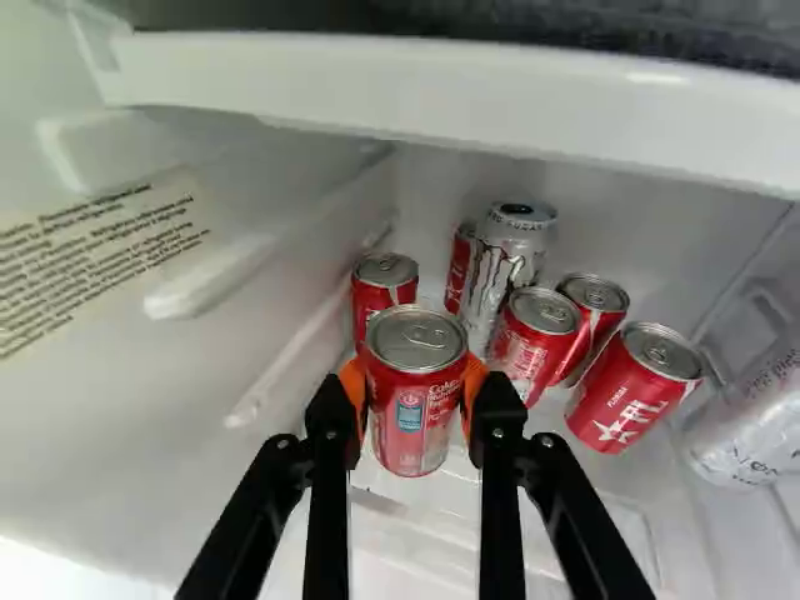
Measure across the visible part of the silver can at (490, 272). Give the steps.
Actual span: about 5.0 cm
Edge pixels: (470, 265), (528, 285)
Apparent span = sqrt((528 - 470)^2 + (285 - 265)^2) = 61 px
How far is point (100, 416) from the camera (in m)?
0.104
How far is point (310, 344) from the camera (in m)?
0.232
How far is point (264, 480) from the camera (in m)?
0.107
